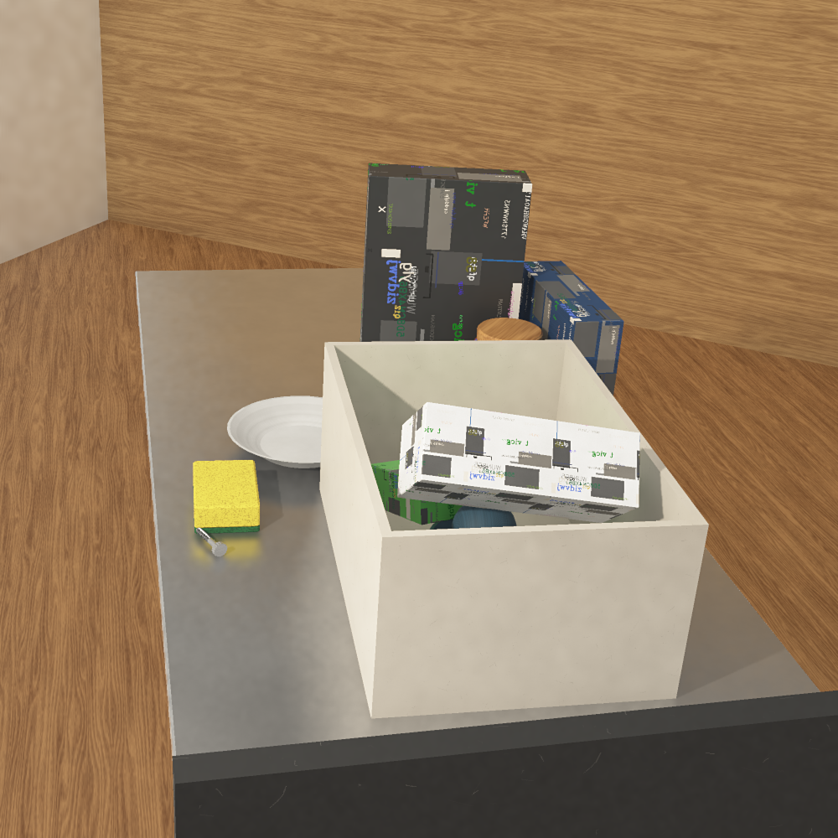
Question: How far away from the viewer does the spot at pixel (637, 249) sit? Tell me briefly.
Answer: It's roughly 12.9 ft from the lens.

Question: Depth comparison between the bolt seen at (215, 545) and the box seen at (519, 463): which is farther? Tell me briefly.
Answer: That would be the bolt.

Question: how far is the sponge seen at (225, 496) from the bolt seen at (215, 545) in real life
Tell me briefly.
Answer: Around 0.2 ft.

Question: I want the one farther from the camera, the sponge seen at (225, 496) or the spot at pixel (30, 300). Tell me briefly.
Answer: That would be the spot at pixel (30, 300).

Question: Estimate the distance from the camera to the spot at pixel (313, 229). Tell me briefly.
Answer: Roughly 14.3 ft from the viewpoint.

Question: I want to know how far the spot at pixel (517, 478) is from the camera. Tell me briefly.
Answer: That's 3.3 ft.

